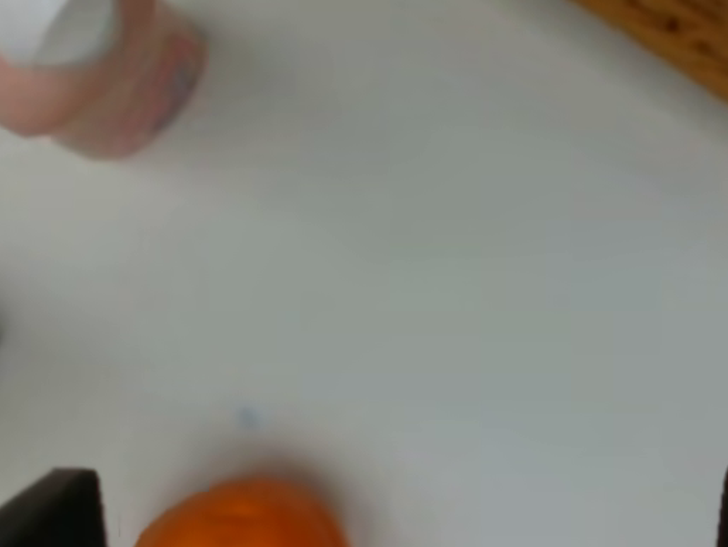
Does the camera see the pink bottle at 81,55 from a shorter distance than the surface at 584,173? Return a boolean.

true

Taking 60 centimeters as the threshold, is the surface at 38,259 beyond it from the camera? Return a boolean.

false

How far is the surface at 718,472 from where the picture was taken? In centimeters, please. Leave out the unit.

32

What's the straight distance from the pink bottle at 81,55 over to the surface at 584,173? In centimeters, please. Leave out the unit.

19

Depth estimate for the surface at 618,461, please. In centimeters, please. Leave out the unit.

32

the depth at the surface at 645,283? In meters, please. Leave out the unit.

0.32

